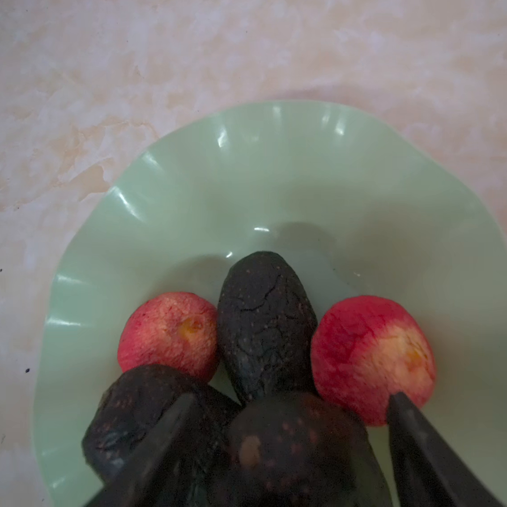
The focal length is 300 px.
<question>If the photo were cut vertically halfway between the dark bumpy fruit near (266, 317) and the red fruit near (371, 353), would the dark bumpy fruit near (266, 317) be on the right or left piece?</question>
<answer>left</answer>
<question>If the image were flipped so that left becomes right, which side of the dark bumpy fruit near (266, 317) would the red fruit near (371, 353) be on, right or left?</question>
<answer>left</answer>
